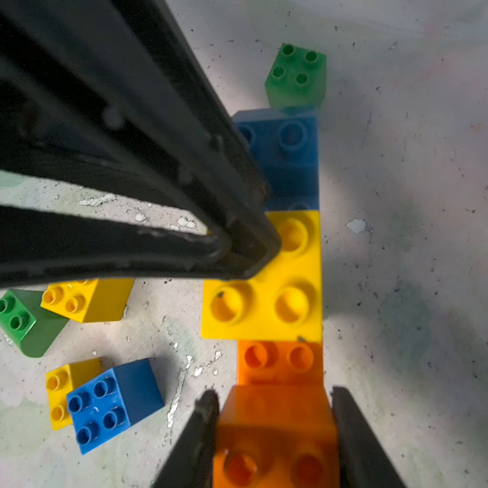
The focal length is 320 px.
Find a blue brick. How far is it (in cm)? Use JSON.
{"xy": [109, 404], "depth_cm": 17.9}
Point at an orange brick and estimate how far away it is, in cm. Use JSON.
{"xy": [277, 445], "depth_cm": 7.4}
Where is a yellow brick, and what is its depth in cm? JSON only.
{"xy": [84, 301], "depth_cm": 19.5}
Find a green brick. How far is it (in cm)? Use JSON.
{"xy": [30, 324], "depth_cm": 20.8}
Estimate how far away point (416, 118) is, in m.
0.237
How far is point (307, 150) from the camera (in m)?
0.100
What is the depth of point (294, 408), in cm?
8.2
